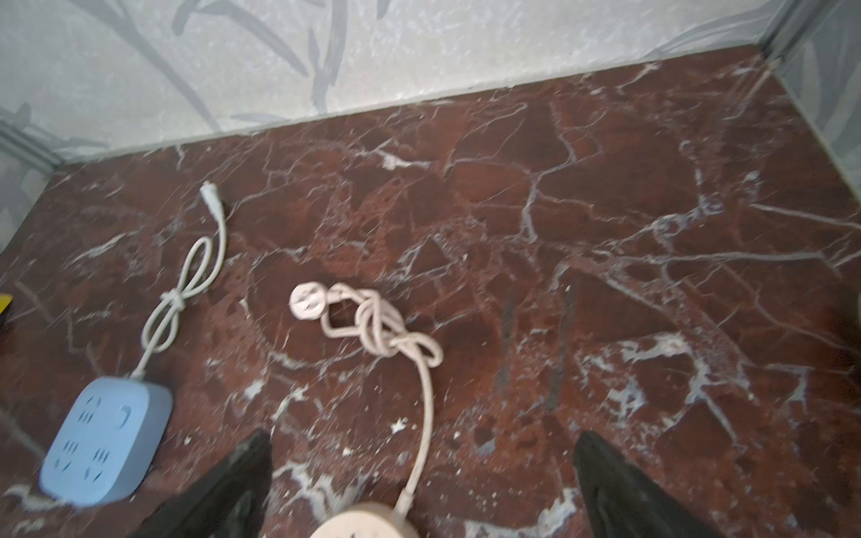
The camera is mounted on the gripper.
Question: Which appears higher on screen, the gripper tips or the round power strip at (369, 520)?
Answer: The gripper tips

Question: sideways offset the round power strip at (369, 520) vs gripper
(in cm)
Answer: 3.4 cm to the left

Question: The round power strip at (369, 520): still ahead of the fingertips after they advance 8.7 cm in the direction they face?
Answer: No

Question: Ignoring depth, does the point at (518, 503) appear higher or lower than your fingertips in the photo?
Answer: Lower

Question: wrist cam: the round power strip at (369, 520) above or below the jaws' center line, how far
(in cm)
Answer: 16.0 cm down

